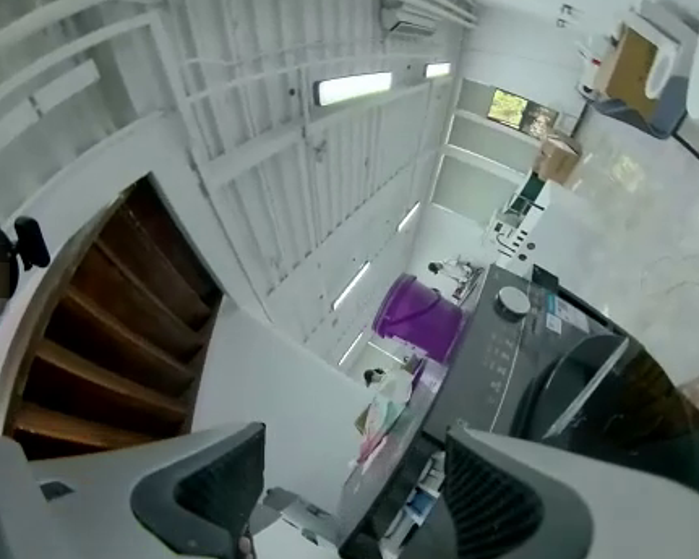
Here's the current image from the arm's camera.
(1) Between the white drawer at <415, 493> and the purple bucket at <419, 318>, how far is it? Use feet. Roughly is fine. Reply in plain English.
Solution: They're about 1 foot apart.
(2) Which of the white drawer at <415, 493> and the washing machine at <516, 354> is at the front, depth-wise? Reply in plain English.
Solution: The white drawer.
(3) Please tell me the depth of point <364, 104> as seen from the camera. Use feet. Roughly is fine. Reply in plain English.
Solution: Looks like 8 feet.
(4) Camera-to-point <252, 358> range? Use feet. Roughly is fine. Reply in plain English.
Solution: About 6 feet.
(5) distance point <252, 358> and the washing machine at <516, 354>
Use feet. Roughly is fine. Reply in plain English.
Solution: Somewhere around 6 feet.
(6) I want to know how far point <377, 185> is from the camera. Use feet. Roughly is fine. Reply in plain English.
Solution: Depth: 13 feet.
